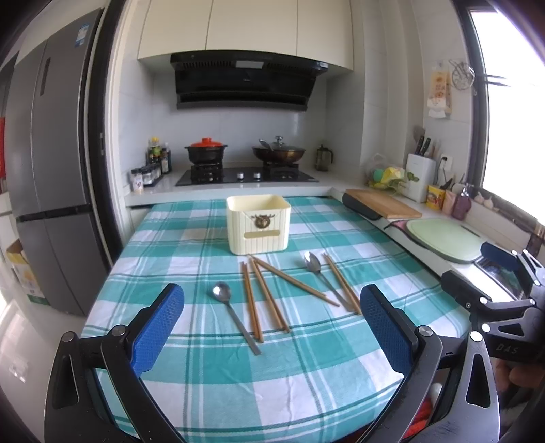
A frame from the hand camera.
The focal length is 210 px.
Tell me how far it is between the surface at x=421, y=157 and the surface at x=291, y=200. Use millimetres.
746 mm

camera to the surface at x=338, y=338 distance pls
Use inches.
12.6 in

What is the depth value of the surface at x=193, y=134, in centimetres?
128.8 cm

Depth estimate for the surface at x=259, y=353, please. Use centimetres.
29.2 cm

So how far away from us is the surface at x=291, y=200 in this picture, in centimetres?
96.3 cm

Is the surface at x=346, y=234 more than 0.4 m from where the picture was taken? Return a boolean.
true

